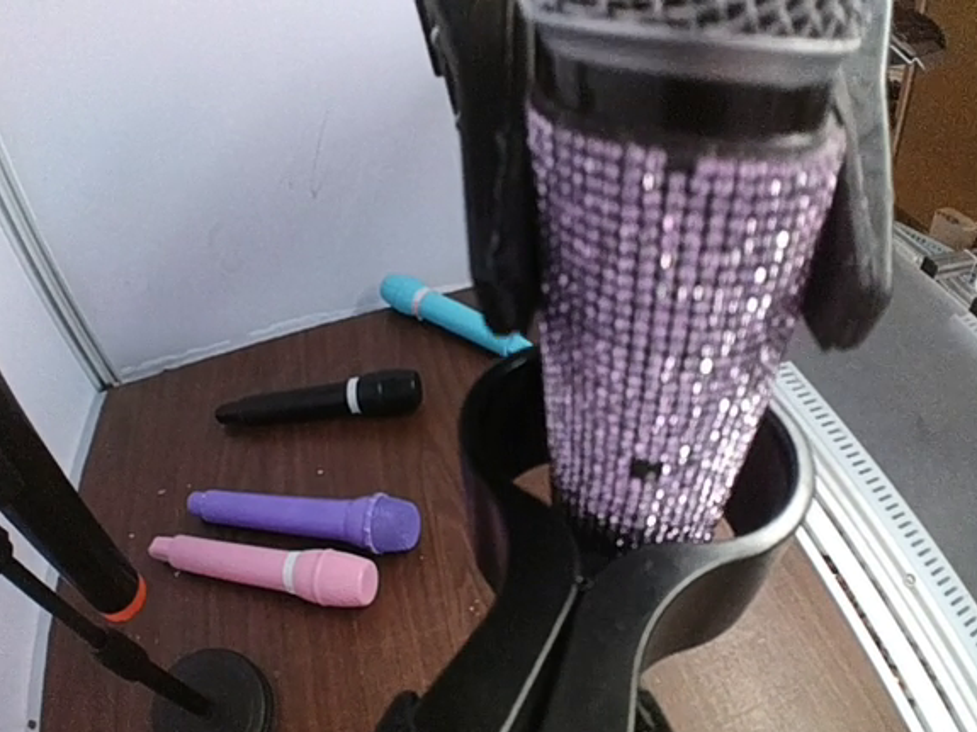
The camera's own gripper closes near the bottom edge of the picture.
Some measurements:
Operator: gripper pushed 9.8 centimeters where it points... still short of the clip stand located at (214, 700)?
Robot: yes
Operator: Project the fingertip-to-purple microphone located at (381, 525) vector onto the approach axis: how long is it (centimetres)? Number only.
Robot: 30.4
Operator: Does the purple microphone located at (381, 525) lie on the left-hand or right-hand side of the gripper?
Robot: left
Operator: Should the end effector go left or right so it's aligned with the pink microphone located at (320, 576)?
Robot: left
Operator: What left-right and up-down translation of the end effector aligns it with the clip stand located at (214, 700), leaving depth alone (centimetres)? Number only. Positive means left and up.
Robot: [23.0, -25.1]
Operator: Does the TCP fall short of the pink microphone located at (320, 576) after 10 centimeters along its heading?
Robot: yes
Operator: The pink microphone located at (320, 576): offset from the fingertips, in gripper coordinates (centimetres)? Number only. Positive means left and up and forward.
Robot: [15.3, -18.8, 26.2]
